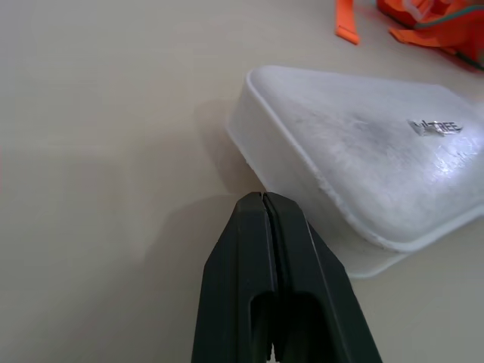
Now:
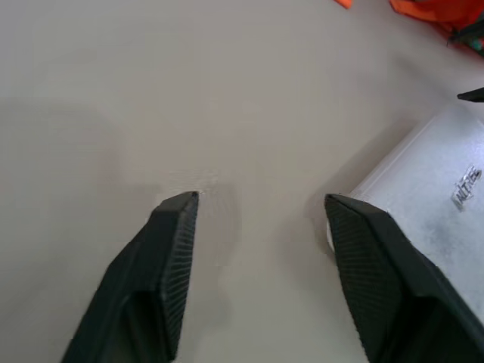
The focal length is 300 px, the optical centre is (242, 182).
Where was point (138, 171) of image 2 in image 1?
hidden
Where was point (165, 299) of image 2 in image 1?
on the gripper
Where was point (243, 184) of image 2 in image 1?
hidden
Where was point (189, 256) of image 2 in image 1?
on the gripper
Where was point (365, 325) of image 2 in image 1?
on the gripper
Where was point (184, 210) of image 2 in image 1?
on the gripper
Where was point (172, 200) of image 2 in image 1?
on the gripper
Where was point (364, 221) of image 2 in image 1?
on the gripper
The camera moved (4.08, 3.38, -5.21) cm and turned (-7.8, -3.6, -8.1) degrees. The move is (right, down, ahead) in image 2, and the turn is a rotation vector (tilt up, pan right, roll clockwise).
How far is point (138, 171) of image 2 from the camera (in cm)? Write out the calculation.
In image 1: hidden, so can't triangulate
Depth by eye ≈ 14.8 cm
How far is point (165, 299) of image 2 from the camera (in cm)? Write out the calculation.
In image 1: it moves with the camera, so can't triangulate
Depth by eye ≈ 6.1 cm
